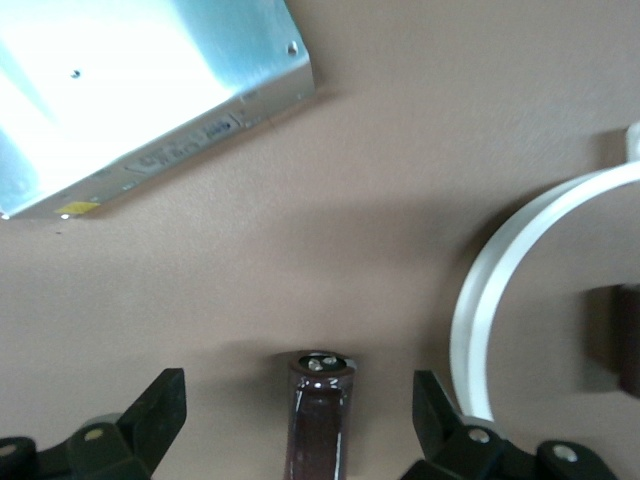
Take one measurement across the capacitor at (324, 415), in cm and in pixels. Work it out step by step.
True size ≈ 2.4 cm
Opposite edges: (289, 414), (347, 417)
Apparent size = √((347 − 289)² + (417 − 414)²) = 58 px
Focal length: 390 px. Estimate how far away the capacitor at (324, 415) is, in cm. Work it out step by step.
Distance = focal length × true size ÷ apparent size = 390 × 2.4 ÷ 58 = 16.1 cm
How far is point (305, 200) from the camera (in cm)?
17.8
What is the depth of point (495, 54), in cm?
17.1
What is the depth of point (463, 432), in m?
0.106
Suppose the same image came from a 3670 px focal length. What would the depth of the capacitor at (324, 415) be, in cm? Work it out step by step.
Distance = focal length × true size ÷ apparent size = 3670 × 2.4 ÷ 58 = 151.9 cm
